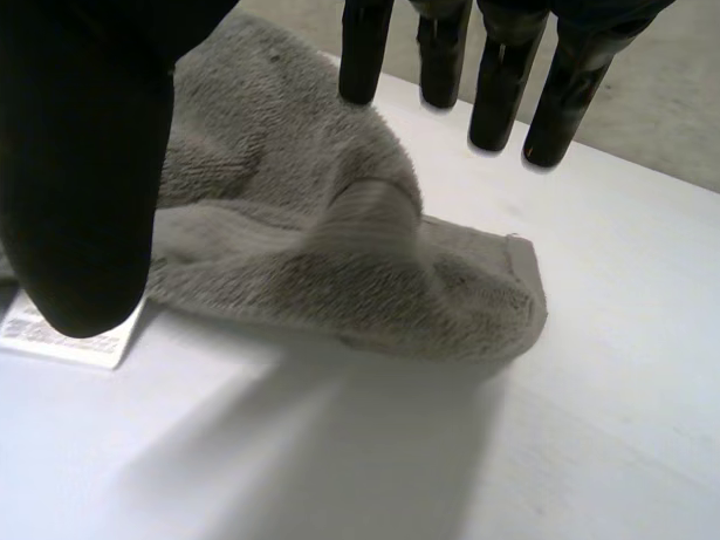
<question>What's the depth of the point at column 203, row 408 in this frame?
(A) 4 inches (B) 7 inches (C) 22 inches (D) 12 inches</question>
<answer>(D)</answer>
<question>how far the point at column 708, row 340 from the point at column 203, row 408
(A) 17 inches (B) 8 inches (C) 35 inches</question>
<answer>(A)</answer>
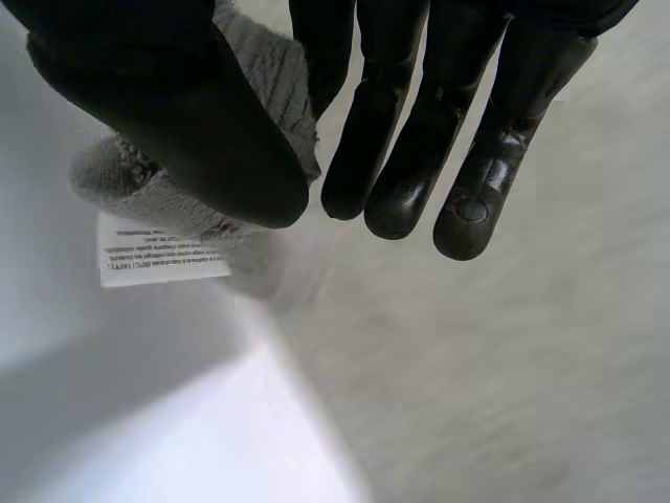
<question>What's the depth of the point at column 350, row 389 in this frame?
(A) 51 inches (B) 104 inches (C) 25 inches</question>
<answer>(C)</answer>
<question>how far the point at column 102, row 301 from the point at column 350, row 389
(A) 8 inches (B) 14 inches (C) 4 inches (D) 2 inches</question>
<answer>(B)</answer>
